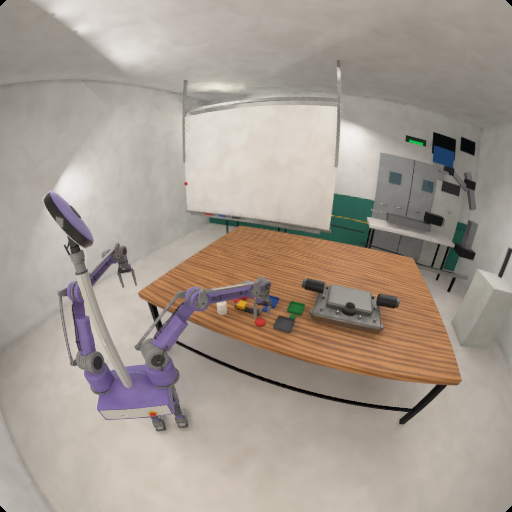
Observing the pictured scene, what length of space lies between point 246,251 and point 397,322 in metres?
1.65

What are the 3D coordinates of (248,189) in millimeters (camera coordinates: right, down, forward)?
(-116, -1024, 3212)

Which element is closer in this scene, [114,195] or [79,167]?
[79,167]

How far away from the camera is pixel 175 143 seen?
387.1 centimetres

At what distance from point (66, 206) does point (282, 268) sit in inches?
70.54

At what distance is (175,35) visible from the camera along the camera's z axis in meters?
1.31

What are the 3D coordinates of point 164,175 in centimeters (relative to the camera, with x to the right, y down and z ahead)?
(-184.0, -161.9, 386.3)

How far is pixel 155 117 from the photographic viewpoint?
317.2 centimetres

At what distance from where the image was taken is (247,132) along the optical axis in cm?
282.9

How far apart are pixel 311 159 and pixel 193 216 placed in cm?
332.3

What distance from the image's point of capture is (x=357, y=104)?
3.18m

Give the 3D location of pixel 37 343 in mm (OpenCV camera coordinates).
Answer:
(-2814, 1127, 1574)

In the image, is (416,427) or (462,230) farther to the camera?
(462,230)

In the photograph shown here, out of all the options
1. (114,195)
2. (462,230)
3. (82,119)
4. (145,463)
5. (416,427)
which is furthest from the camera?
(462,230)

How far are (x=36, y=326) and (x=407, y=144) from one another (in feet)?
22.99

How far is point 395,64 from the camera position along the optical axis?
1.52 metres

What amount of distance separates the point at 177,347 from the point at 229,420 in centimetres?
96.4

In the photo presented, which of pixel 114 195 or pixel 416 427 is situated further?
pixel 114 195

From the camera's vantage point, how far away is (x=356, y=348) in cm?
114.0

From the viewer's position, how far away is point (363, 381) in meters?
1.62

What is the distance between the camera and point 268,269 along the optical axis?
2.01 meters

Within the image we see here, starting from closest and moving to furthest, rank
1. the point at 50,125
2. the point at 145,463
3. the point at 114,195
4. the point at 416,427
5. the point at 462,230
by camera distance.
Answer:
the point at 145,463 < the point at 416,427 < the point at 50,125 < the point at 114,195 < the point at 462,230

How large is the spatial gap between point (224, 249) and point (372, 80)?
346.4cm
